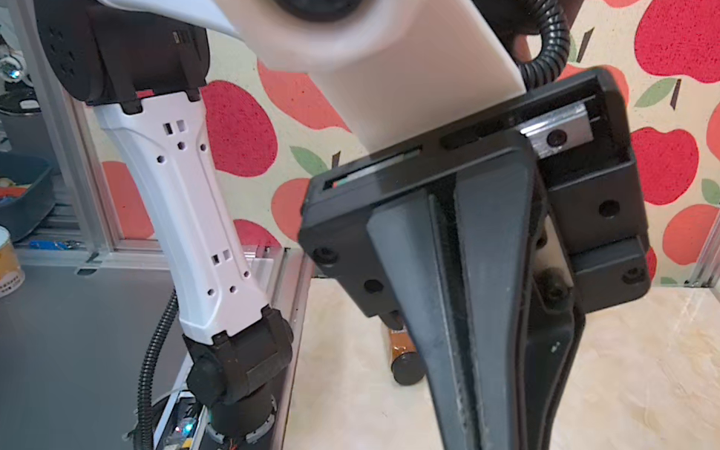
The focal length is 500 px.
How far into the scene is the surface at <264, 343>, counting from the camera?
about 0.510 metres
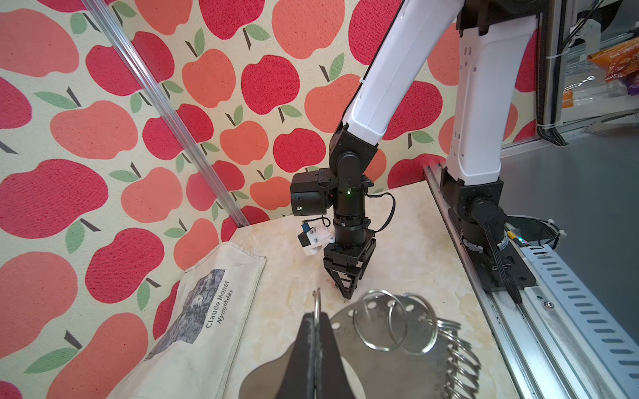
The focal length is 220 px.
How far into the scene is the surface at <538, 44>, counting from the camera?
about 0.505 metres
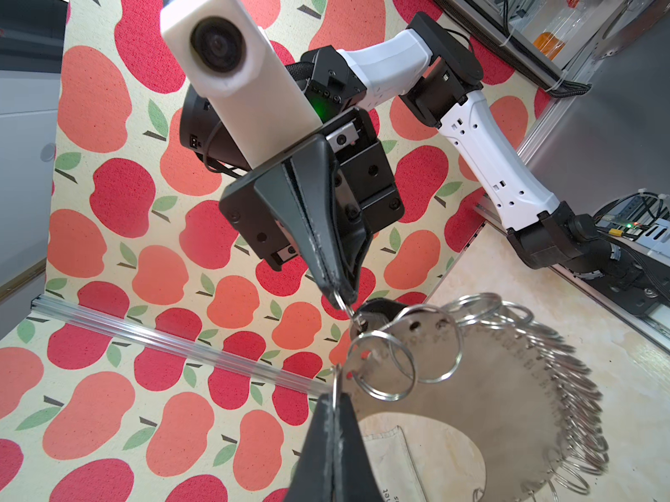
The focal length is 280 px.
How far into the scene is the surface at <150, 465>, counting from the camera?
about 0.635 metres
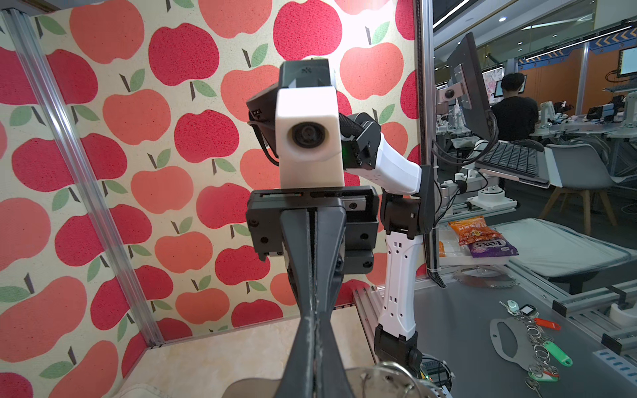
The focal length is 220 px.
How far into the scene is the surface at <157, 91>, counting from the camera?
about 0.621 metres
